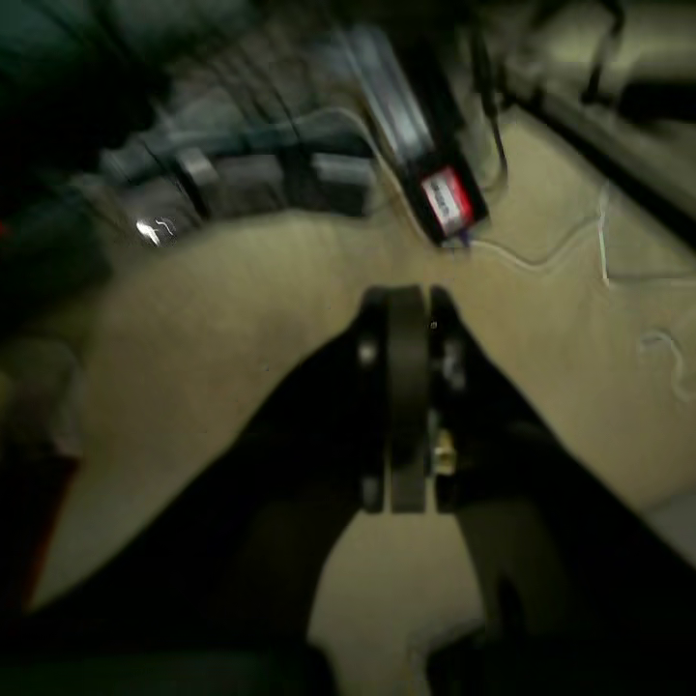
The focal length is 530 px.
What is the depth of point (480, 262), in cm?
96.8
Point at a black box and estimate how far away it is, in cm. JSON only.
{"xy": [447, 197], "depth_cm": 79.1}
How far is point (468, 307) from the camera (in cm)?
100.6
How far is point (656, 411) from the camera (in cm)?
128.7
